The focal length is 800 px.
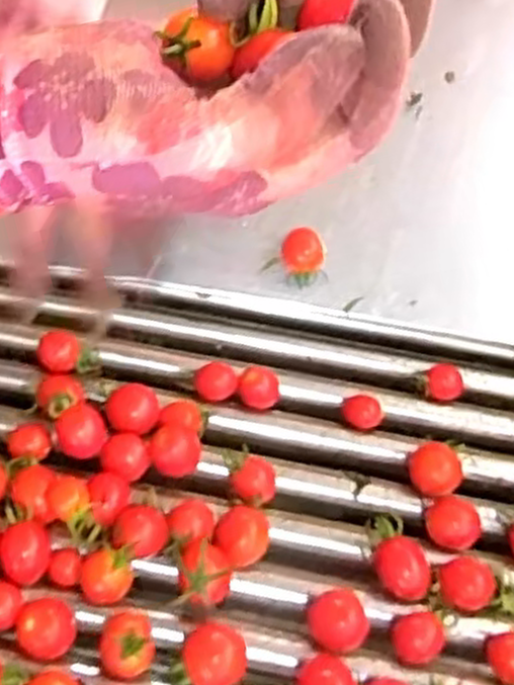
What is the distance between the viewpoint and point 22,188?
0.230 m

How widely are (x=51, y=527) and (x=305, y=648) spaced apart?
14.2 cm

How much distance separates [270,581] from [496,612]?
11.8 cm

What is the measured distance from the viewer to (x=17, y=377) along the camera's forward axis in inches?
19.23

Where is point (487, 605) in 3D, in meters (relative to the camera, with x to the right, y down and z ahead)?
(0.117, 0.133, 0.459)

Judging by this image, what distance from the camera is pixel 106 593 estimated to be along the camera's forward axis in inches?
16.47

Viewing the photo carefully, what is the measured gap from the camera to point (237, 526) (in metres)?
0.443

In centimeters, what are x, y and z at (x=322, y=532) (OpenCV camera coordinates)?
(3.3, 10.2, 46.9)

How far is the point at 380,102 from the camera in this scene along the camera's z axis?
0.774ft

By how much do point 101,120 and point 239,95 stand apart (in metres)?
0.039

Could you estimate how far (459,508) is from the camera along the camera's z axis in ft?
1.552

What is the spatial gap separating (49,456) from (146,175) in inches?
11.27

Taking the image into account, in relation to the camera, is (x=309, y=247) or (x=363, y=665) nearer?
(x=363, y=665)

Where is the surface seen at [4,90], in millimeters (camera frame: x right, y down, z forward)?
(-76, -76, 225)

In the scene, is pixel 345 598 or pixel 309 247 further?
pixel 309 247

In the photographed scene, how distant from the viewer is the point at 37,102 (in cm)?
21.9

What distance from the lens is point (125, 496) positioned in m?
0.444

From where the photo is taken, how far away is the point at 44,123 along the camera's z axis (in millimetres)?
218

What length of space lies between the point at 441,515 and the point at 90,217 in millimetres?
253
